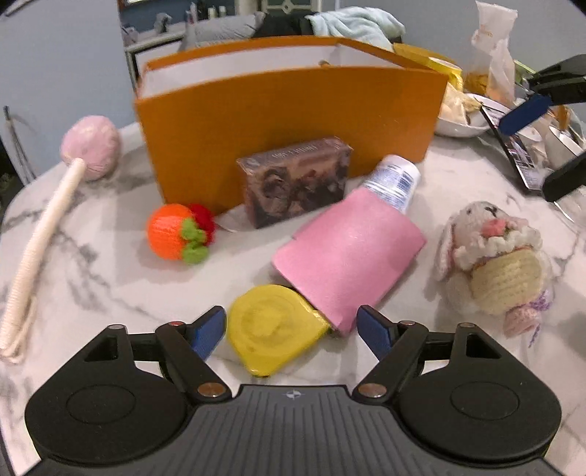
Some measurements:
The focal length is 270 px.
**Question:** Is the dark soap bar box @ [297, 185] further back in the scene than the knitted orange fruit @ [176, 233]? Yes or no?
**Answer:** yes

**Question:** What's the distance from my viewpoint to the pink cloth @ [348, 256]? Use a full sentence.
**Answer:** Relative to the camera, the pink cloth @ [348, 256] sits at a depth of 17.9 cm.

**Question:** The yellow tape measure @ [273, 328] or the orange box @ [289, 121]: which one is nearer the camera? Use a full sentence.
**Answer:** For the yellow tape measure @ [273, 328] versus the orange box @ [289, 121], closer to the camera is the yellow tape measure.

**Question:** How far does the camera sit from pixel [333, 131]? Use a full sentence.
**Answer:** From the viewpoint of this photo, pixel [333, 131] is 21.6 cm away.

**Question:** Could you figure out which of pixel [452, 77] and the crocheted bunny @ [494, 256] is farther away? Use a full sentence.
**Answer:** Looking at pixel [452, 77] and the crocheted bunny @ [494, 256], the one further back is pixel [452, 77].

